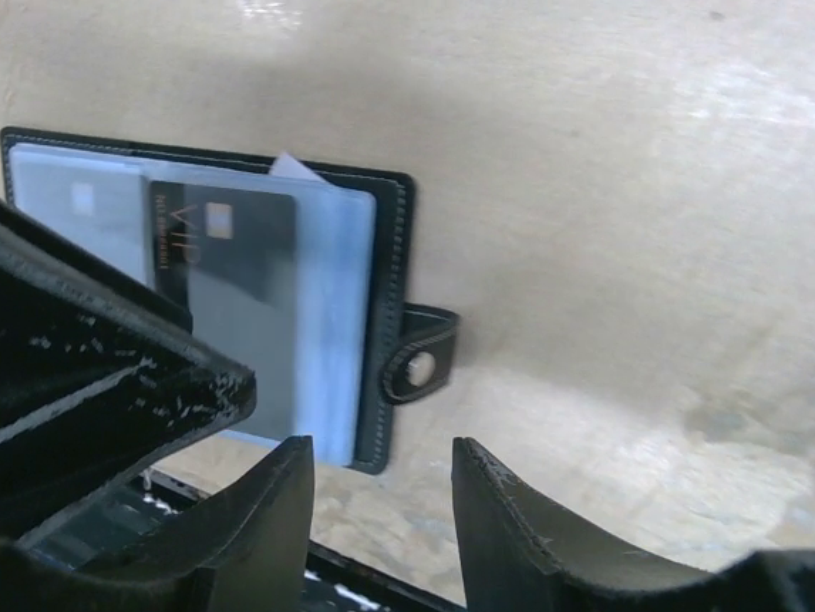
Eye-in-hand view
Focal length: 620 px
[request] Scanning the photo from its left edge to its right, does the centre come after or before the grey credit card seen at (224, 229)?
[reply] after
[request] Turned upside down by a half turn, would the image show the grey credit card seen at (224, 229) in its right half?
[reply] yes
